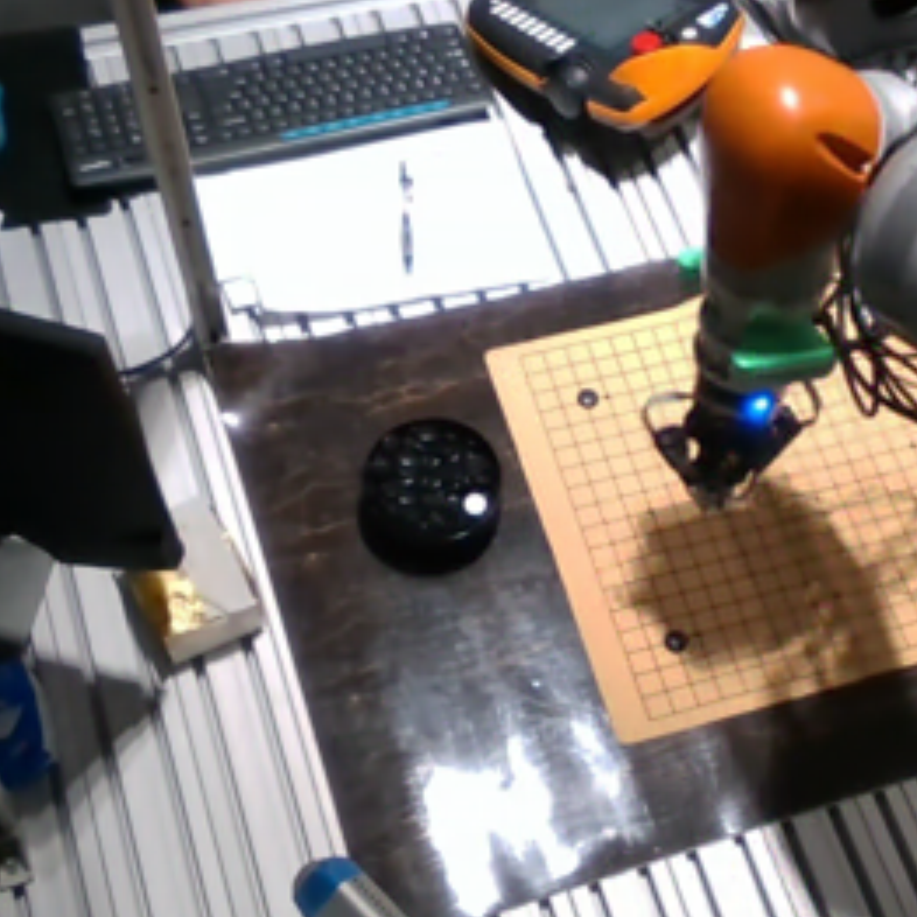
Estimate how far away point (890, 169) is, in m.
0.964
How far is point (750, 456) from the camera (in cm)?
134.4
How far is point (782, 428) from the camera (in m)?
1.348
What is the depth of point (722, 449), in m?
1.325
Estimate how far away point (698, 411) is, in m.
1.298
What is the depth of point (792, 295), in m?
1.160
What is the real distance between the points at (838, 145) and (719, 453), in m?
0.335
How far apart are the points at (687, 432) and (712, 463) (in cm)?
4.2
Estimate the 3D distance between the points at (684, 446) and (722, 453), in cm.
3.4
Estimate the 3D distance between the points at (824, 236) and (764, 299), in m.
0.074
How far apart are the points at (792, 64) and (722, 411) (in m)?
0.306
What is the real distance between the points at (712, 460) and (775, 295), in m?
0.213
